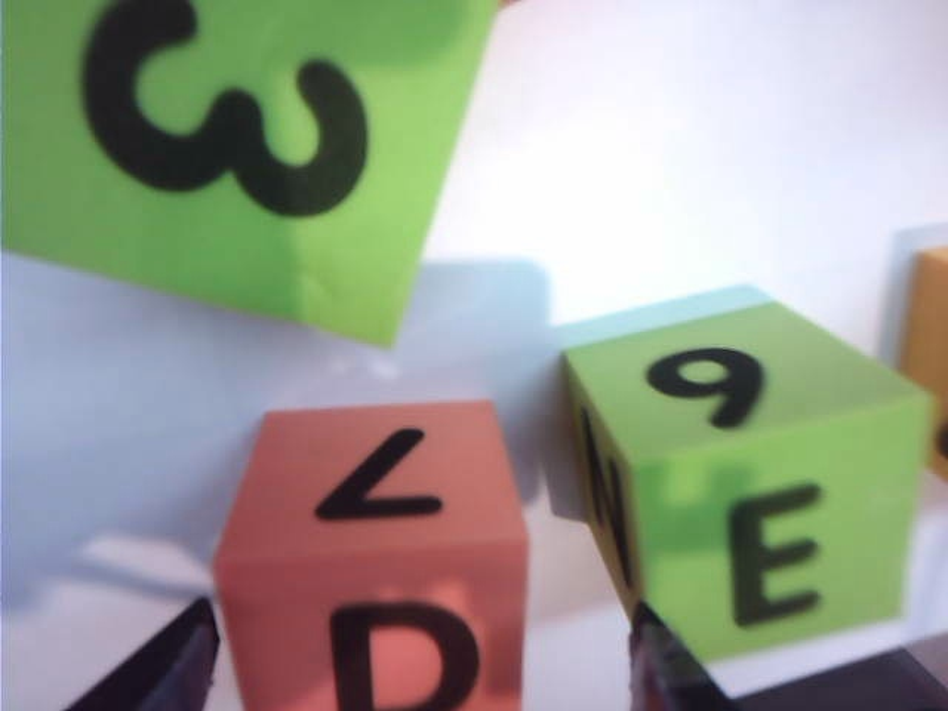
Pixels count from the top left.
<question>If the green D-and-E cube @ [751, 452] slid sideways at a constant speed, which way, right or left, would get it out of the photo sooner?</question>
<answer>Right</answer>
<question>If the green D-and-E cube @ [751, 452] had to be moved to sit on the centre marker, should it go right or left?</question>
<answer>Left</answer>
